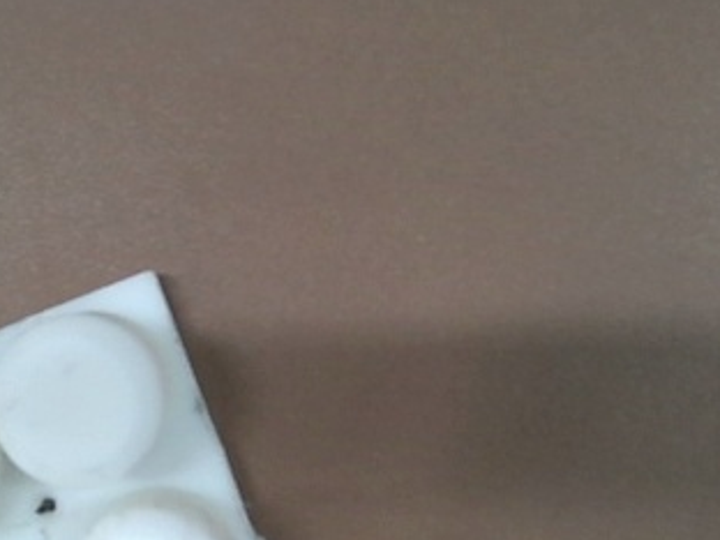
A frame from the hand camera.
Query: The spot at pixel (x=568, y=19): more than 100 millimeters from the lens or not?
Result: Yep.
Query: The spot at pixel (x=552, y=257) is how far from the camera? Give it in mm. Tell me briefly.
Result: Estimated at 156 millimeters.
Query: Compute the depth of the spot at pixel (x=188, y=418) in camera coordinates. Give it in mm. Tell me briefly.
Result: The spot at pixel (x=188, y=418) sits about 146 millimeters away.
